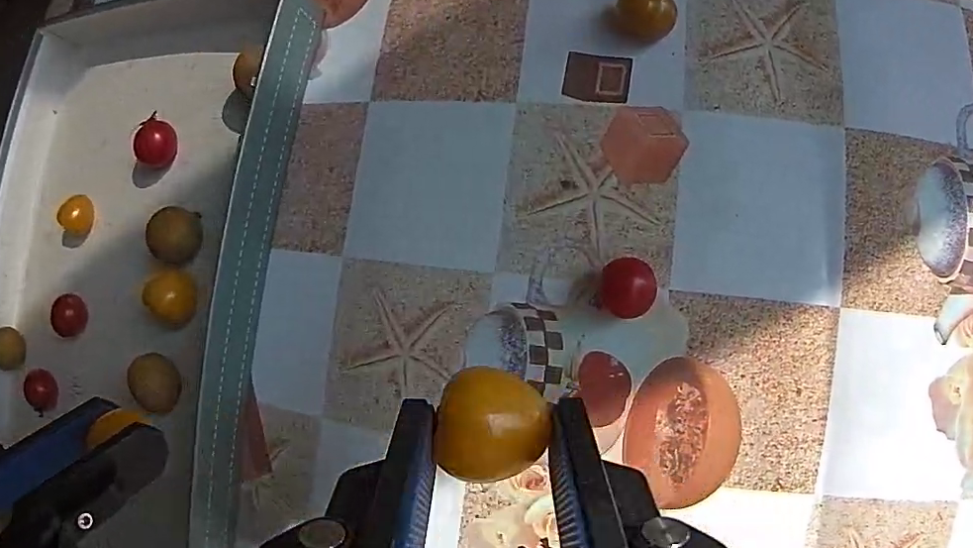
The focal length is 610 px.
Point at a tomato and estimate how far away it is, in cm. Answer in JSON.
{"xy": [628, 288], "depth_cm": 19.5}
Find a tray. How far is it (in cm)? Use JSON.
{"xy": [116, 64], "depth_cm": 30.0}
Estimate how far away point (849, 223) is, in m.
0.19
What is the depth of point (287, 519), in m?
0.23
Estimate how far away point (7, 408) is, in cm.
29.4
